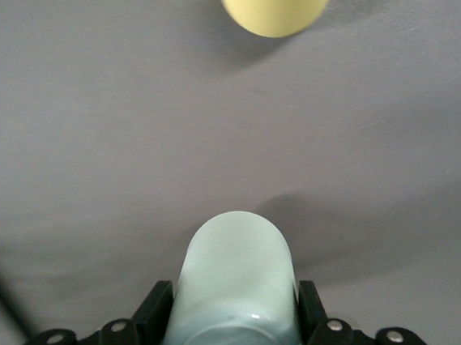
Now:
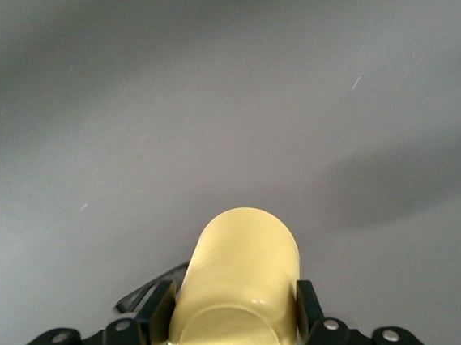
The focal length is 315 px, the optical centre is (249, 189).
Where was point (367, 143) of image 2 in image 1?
[207, 48]
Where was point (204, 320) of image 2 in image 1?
moved
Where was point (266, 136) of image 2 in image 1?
[57, 17]
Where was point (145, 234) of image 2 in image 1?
out of view
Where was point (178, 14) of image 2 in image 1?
out of view
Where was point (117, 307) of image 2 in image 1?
out of view
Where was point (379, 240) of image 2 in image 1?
[222, 204]
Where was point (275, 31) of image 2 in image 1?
out of view
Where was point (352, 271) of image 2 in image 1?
[184, 249]
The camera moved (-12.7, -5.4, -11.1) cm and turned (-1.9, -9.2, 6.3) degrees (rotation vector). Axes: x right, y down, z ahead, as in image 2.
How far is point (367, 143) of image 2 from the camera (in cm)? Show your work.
In image 1: (207, 48)
Lens distortion: small
Without the rotation = (207, 48) rotated by (1.9, 9.2, -6.3) degrees = (242, 40)
Parallax in x = 242 - 367 = -125 px
Pixels from centre = 242 - 249 = -7 px
Depth = (focal length · move right - pixels from centre · move ahead) / parallax = (315 · (-12.7) - (-7) · (-11.1)) / (-125) = (-4000.5 - 77.7) / (-125) = -4078.2 / (-125) = 32.6 cm
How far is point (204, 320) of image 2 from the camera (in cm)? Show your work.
In image 1: it moved, so can't triangulate
Estimated depth ≈ 13.0 cm
